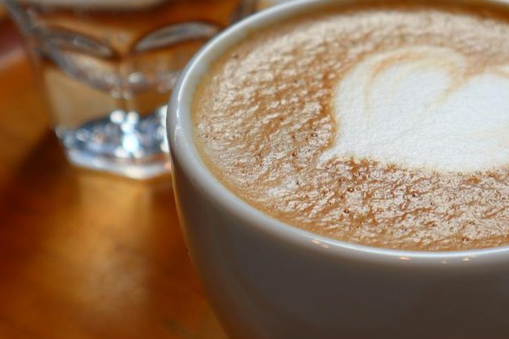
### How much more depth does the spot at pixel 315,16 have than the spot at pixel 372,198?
roughly 5.3 cm

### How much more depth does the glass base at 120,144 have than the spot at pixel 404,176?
roughly 9.3 cm

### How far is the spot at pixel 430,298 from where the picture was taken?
roughly 29.2 cm

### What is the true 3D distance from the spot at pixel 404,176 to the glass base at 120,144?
roughly 11.4 cm

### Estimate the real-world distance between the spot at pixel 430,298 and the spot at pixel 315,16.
roughly 9.1 cm

